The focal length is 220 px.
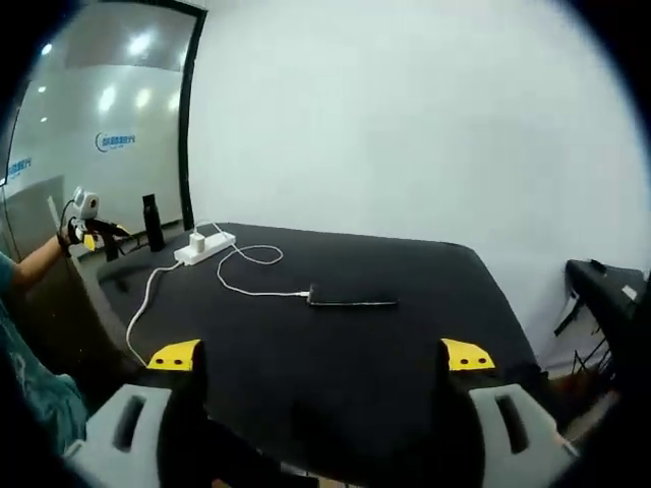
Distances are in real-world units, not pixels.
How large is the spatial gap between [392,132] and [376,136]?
5.5 cm

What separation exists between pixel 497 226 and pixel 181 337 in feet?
2.99

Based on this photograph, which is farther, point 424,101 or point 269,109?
point 269,109

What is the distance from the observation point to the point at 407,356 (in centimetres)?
23.8

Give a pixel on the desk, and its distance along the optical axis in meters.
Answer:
[427, 264], 0.505 meters

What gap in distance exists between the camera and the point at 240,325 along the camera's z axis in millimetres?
303

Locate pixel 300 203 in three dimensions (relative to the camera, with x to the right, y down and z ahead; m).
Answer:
(-0.092, -0.154, 0.821)

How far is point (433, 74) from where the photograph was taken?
0.49 metres

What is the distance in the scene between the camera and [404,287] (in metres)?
0.41

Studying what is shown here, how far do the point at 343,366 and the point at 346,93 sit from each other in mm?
789

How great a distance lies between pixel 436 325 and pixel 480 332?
79mm

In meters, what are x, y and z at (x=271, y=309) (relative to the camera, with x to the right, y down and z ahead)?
(-0.092, 0.114, 0.351)

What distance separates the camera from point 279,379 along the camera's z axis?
0.692 ft

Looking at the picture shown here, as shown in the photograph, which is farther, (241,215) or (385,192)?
(241,215)

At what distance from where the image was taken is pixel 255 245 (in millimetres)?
676

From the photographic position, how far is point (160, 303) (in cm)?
33.4

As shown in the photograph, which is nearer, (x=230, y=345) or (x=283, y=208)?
(x=230, y=345)

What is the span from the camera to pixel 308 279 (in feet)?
1.50
